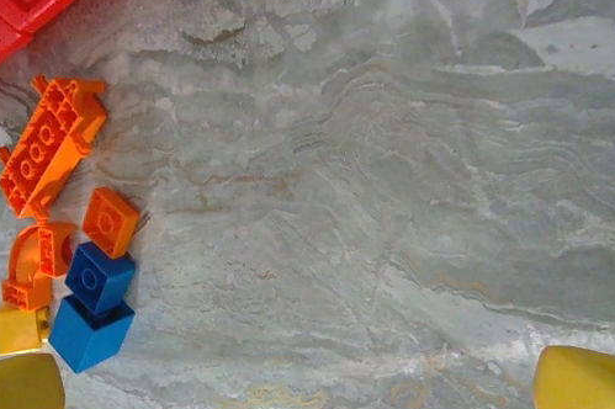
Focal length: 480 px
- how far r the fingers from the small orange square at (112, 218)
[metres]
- ~0.222 m
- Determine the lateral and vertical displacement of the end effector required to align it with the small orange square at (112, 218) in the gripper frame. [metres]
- 0.108 m left, then 0.065 m down
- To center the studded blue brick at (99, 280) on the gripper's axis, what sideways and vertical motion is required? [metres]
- 0.117 m left, then 0.098 m down
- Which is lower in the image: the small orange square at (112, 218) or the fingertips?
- the fingertips
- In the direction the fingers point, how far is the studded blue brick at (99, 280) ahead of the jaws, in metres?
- ~0.168 m
